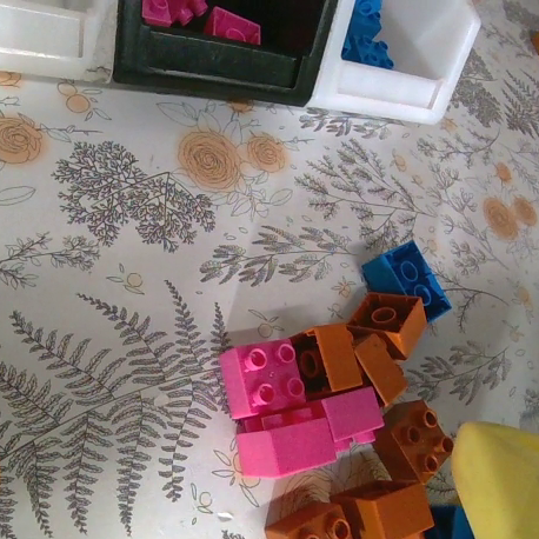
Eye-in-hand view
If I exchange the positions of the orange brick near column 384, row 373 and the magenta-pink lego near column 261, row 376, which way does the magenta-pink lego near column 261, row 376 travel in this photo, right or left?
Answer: right
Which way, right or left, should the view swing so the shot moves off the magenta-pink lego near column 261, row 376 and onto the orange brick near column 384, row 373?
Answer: right
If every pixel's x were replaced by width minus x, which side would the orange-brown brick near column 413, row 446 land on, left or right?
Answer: left
